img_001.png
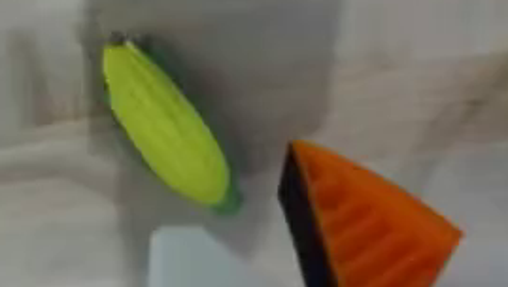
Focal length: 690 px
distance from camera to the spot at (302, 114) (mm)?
approximately 335 millimeters

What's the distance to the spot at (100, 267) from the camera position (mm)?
approximately 336 millimeters

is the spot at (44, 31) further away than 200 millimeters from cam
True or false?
true

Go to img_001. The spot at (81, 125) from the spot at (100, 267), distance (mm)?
approximately 75 millimeters

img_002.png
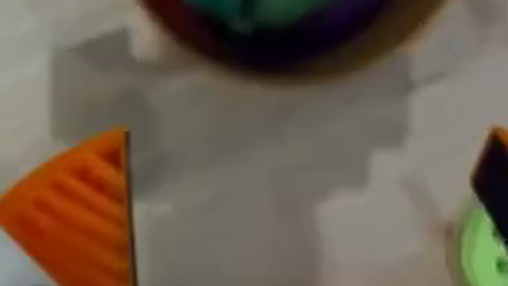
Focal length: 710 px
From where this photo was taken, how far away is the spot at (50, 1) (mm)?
approximately 370 millimeters

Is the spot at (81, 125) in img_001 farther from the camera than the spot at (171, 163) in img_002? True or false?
false

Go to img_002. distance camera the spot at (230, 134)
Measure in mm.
approximately 391 millimeters

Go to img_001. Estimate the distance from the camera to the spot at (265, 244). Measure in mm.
approximately 352 millimeters

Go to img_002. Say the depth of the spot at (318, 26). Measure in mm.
approximately 361 millimeters

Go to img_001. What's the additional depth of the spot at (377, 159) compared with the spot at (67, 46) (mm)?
approximately 53 millimeters

